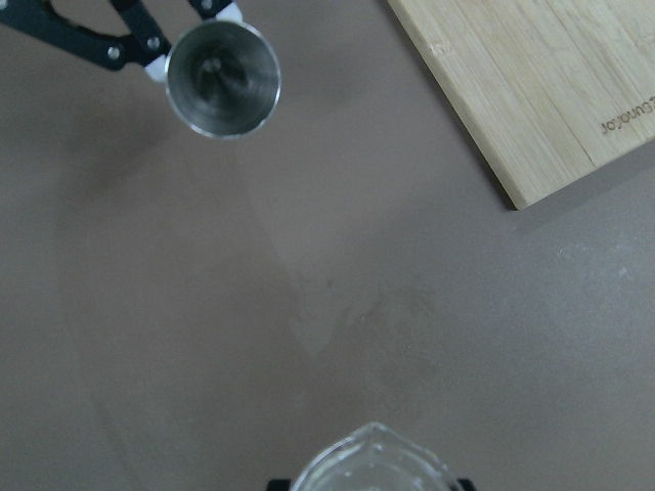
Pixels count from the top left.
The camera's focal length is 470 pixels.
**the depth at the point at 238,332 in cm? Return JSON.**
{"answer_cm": 35.3}

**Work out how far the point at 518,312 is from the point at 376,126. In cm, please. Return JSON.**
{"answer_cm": 18.3}

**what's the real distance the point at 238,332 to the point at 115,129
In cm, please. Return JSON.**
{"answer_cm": 19.2}

